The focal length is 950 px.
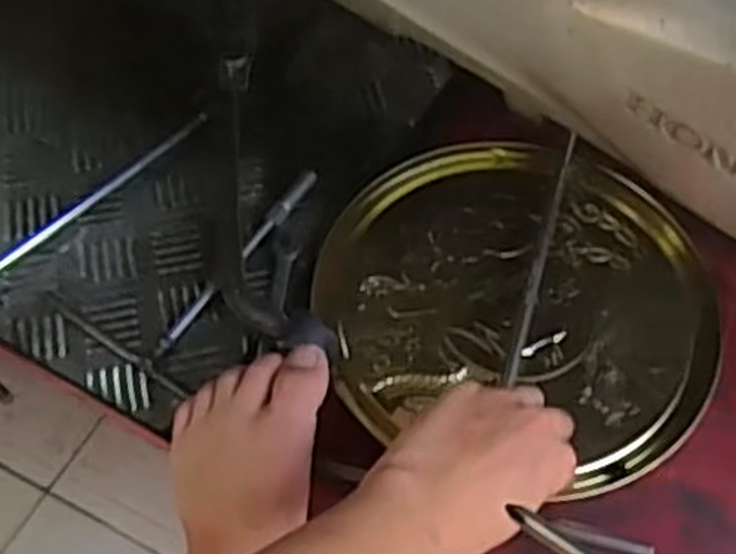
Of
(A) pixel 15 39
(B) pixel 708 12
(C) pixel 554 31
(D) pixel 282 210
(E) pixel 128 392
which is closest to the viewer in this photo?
(B) pixel 708 12

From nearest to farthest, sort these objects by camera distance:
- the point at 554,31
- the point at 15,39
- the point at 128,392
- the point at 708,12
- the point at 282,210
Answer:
the point at 708,12
the point at 554,31
the point at 128,392
the point at 282,210
the point at 15,39

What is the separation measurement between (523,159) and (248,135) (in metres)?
0.203

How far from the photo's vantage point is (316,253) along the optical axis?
65.4cm

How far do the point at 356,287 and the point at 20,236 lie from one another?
0.237 meters

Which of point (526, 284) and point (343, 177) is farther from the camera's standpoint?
point (343, 177)

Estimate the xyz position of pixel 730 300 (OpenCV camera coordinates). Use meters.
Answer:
(0.243, 0.016, 0.634)

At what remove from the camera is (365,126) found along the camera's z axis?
0.724 metres

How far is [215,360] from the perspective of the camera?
2.009ft

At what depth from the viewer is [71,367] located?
0.603 m

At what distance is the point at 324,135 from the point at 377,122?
0.140ft

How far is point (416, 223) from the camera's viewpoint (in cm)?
66.7

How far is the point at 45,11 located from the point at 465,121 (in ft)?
1.111

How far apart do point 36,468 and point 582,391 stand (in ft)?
1.824

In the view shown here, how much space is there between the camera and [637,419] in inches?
23.21

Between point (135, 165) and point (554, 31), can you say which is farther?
point (135, 165)

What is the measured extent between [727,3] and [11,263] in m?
0.485

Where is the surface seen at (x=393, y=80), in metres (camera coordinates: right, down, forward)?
(0.020, -0.153, 0.744)

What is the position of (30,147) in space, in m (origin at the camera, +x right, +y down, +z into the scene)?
(-0.249, -0.095, 0.707)

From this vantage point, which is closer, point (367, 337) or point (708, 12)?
point (708, 12)

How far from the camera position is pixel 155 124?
0.724 metres

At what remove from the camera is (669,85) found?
366 millimetres

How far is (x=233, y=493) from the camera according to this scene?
1.681ft
